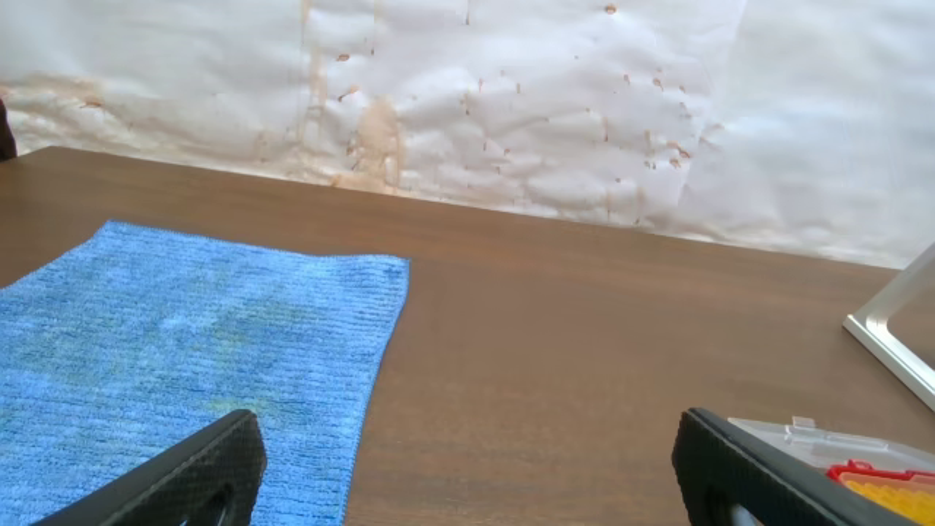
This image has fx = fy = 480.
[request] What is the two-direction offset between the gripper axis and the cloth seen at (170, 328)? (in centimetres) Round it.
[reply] left by 22 cm and down by 12 cm
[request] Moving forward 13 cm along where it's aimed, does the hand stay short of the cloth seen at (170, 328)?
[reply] yep
